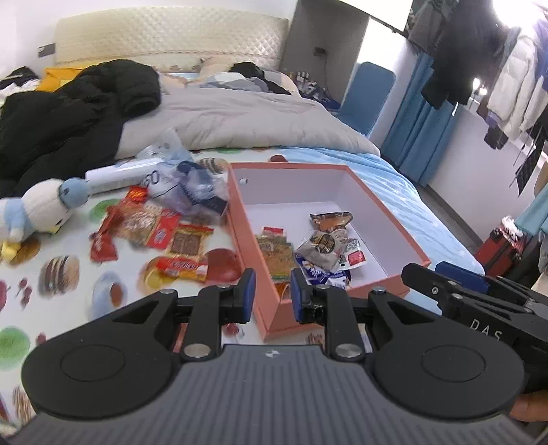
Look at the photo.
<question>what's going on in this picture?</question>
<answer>a black gripper is over a bed with a patterned sheet, where an open pinkish box holds some crumpled packets and more packets lie beside it, with clothes hanging on the right.</answer>
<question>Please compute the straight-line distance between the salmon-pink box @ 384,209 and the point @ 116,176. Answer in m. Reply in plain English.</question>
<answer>They're about 0.61 m apart.</answer>
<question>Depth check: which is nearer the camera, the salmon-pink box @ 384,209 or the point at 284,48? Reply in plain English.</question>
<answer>The salmon-pink box @ 384,209 is closer to the camera.</answer>
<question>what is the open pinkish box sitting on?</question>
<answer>the bed</answer>
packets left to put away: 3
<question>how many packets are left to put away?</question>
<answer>there are 3 packets left to put away.</answer>
